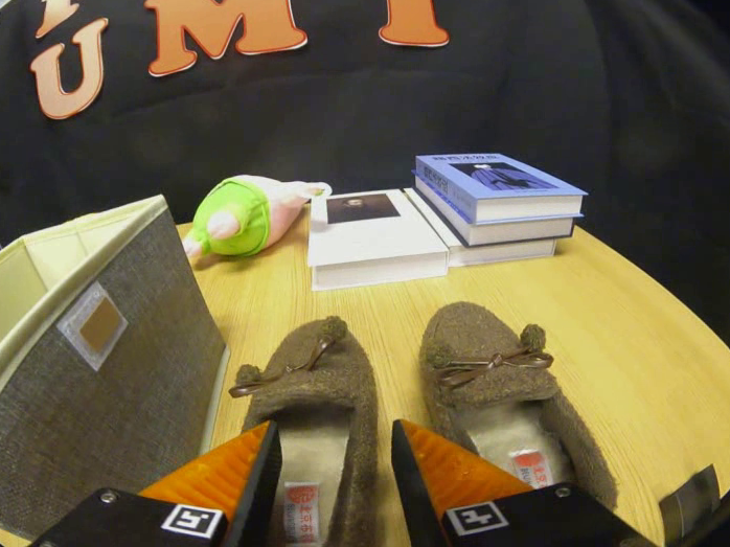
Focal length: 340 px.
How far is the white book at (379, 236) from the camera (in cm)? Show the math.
Actual span ~ 15.5 cm
Edge pixels: (309, 244), (433, 230)
Span in the image = sqrt((433 - 309)**2 + (244 - 230)**2) = 125 px
Depth = focal length * actual span / span in the image = 340 * 15.5 / 125 = 42.2 cm
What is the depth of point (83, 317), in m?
0.109
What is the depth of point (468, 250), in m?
0.380
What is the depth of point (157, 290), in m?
0.178
